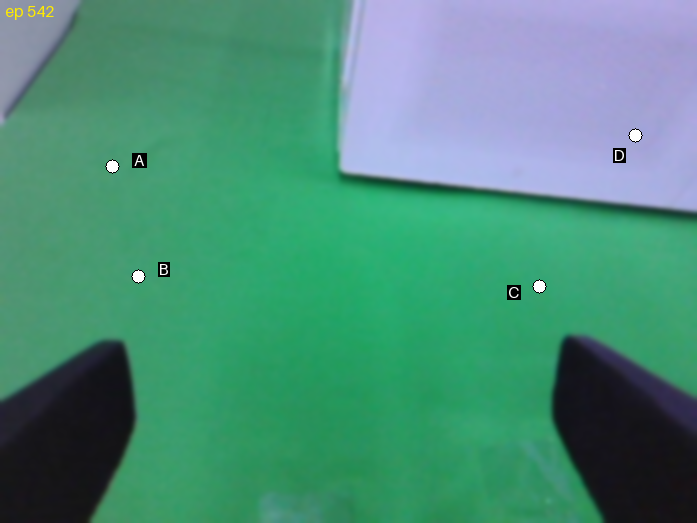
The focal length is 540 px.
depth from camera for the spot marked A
36.6 centimetres.

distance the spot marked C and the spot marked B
23.6 centimetres.

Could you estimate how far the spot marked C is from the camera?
32.6 centimetres.

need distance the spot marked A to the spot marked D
33.9 centimetres.

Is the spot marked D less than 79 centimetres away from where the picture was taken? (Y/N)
Y.

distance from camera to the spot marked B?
30.8 centimetres.

